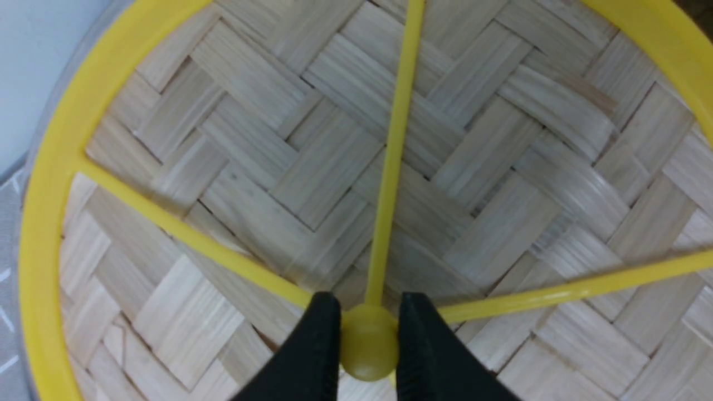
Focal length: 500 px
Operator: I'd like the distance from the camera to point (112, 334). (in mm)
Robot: 135 millimetres.
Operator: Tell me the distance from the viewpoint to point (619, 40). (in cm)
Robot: 11.9 centimetres.
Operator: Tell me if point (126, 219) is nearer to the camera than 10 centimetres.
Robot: No.
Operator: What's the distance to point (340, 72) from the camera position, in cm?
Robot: 12.1 centimetres.
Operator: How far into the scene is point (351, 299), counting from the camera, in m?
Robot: 0.125 metres.
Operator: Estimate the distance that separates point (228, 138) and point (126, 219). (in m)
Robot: 0.035 metres.
